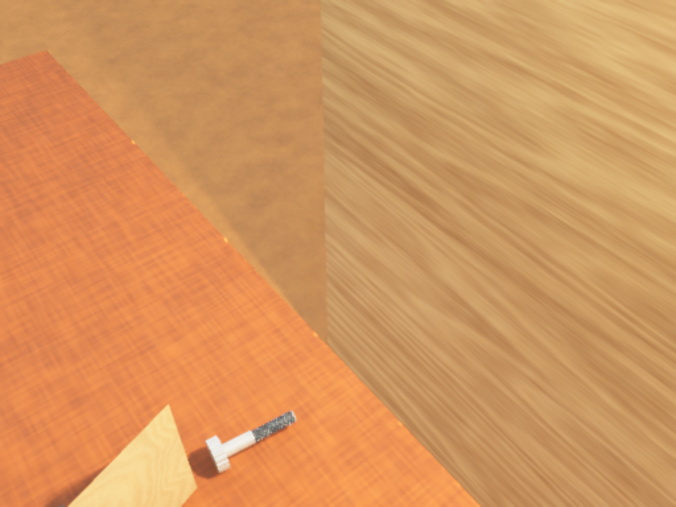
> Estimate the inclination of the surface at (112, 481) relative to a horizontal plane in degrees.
90 degrees
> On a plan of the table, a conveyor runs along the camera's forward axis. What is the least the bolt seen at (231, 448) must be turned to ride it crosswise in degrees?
30 degrees
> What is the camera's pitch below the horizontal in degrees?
46 degrees
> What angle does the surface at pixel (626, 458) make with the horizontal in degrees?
90 degrees
